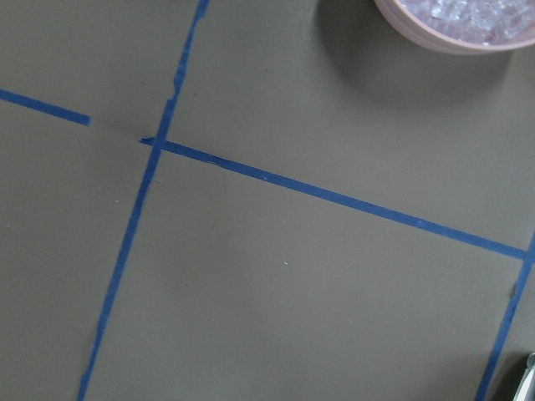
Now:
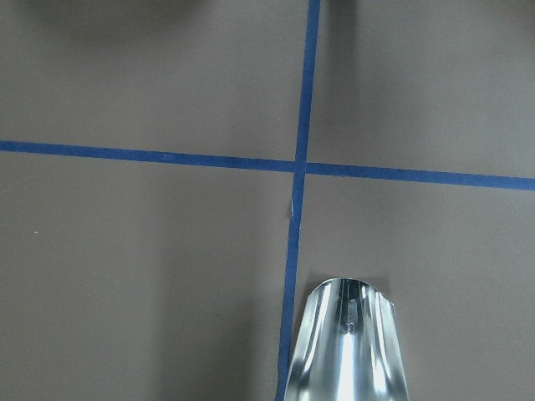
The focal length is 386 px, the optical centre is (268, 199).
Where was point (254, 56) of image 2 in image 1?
[516, 154]
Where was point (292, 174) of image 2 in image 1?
[520, 261]
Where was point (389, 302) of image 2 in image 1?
out of view
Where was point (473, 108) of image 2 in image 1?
out of view
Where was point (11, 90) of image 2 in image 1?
[288, 128]
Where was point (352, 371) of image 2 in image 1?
out of view
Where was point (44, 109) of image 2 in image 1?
[317, 153]
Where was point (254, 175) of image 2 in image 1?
[491, 255]
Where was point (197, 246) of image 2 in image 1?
[428, 305]
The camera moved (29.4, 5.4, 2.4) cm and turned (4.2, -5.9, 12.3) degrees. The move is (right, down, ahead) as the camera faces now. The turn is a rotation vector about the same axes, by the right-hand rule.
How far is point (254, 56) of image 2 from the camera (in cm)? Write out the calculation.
In image 1: (516, 154)
Lens distortion: small
Corrected for the turn = (516, 154) rotated by (-4.2, 5.9, -12.3) degrees = (559, 121)
Disparity in x = 559 − 254 = 305 px
Pixels from centre = 559 − 268 = 291 px
Depth = (focal length × move right − pixels from centre × move ahead) ÷ disparity = (386 × 29.4 − 291 × 2.4) ÷ 305 = (11348.4 − 698.4) ÷ 305 = 10650 ÷ 305 = 34.9 cm
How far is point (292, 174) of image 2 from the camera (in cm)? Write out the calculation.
In image 1: (520, 261)
Lens distortion: small
Corrected for the turn = (520, 261) rotated by (-4.2, 5.9, -12.3) degrees = (595, 231)
Disparity in x = 595 − 292 = 303 px
Pixels from centre = 595 − 268 = 327 px
Depth = (focal length × move right − pixels from centre × move ahead) ÷ disparity = (386 × 29.4 − 327 × 2.4) ÷ 303 = (11348.4 − 784.8) ÷ 303 = 10563.6 ÷ 303 = 34.9 cm
